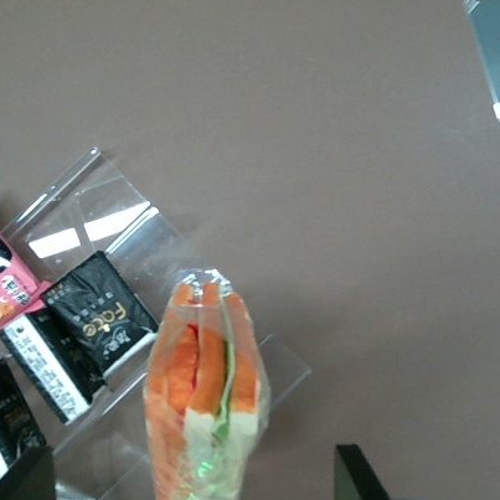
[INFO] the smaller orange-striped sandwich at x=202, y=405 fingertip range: 45 mm
